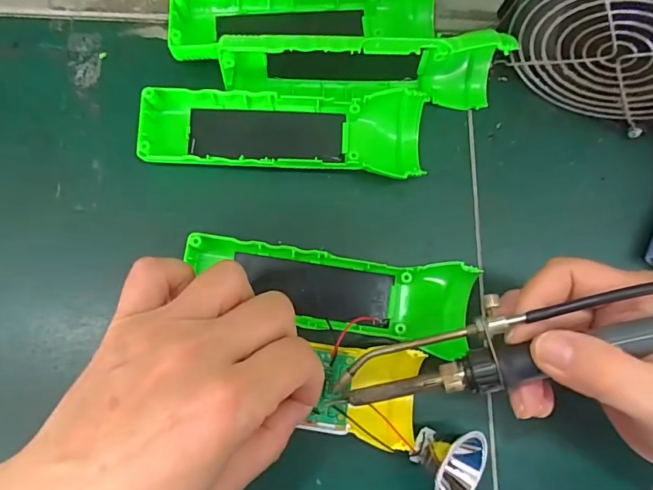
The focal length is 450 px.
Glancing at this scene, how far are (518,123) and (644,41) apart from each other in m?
0.079

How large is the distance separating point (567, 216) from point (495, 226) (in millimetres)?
50

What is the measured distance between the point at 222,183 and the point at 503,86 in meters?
0.190

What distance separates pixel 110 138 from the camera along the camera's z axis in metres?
0.268

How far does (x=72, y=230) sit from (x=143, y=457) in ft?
0.525

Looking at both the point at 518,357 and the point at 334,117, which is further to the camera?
the point at 334,117

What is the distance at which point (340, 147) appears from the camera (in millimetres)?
267

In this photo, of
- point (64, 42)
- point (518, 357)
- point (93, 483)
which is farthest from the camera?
point (64, 42)

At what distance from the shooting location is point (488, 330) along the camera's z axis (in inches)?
7.84

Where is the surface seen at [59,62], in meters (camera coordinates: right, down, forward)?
(-0.161, -0.110, 0.271)

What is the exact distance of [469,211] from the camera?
280 mm

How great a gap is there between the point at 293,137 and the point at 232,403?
0.167 meters

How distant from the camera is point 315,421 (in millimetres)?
229

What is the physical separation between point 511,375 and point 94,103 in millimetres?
273

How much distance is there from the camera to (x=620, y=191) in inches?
11.39

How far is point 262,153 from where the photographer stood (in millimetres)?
268

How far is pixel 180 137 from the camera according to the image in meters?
0.264

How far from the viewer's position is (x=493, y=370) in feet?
0.640

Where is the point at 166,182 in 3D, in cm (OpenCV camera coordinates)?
(-9.4, -3.7, 26.5)

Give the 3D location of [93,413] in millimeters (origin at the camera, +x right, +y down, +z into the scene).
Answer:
(-84, 61, 162)

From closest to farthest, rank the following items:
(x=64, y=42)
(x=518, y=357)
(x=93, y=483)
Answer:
(x=93, y=483), (x=518, y=357), (x=64, y=42)

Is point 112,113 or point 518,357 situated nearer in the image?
point 518,357

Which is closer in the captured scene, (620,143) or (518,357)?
(518,357)
